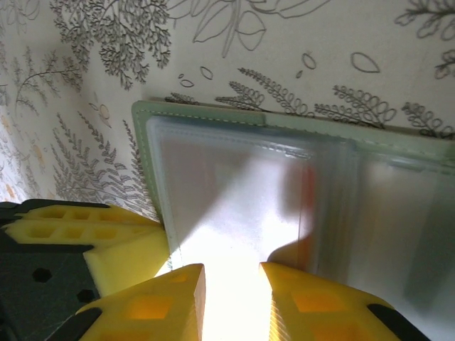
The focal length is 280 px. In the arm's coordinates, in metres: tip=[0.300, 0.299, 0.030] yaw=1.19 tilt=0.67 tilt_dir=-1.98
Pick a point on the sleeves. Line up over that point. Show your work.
Sleeves: at (227, 177)
Going straight down, the gripper lands at: (244, 264)
Error right in the picture ≈ -0.005 m
Error up in the picture ≈ 0.034 m
Picture right, in the arm's axes = (cos(yaw), sin(yaw)) = (cos(1.19), sin(1.19)) = (0.372, 0.928)
Picture up, in the arm's axes = (-sin(yaw), cos(yaw)) = (-0.928, 0.372)
Move = error right · picture right + error up · picture up = -0.005 · (0.372, 0.928) + 0.034 · (-0.928, 0.372) = (-0.033, 0.008) m
Target = tip + move = (0.300, 0.299) + (-0.033, 0.008) = (0.267, 0.307) m
Length of the move = √((-0.033)² + 0.008²) = 0.034 m
Already lined up (within 0.02 m)? 0.034 ≥ 0.02, so no
